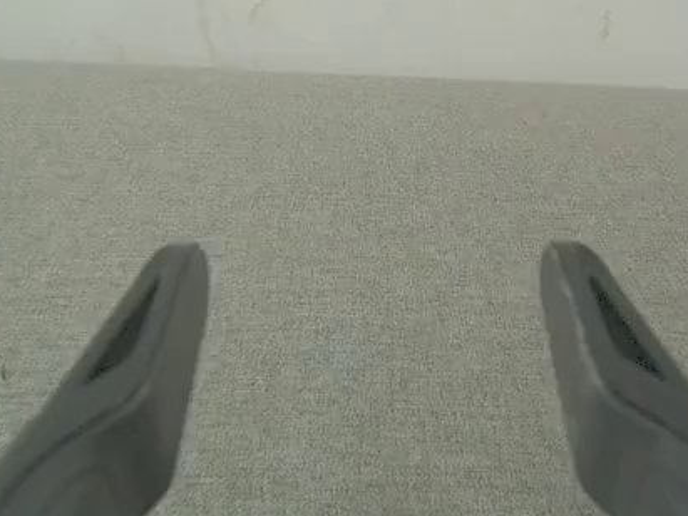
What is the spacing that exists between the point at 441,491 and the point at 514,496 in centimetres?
1.9

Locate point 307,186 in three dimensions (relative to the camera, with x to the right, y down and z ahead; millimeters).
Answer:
(-15, -29, 327)

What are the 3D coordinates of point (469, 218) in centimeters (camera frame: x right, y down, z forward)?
(4.7, -1.5, 30.8)

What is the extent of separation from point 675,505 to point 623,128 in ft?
1.101

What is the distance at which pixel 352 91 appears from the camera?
16.33 inches

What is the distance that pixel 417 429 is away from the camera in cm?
22.6

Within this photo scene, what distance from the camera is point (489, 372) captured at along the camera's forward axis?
0.794ft

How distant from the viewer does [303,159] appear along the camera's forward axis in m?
0.347

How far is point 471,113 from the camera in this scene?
15.48 inches

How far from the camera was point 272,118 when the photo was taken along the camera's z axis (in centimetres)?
38.7

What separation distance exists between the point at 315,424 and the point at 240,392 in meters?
0.025

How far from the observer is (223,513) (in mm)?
208

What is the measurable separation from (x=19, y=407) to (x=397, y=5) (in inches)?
15.43

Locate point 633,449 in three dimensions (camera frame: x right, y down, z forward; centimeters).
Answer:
(2.7, 1.8, 7.6)

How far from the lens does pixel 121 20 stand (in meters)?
0.562

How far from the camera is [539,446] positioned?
221 mm
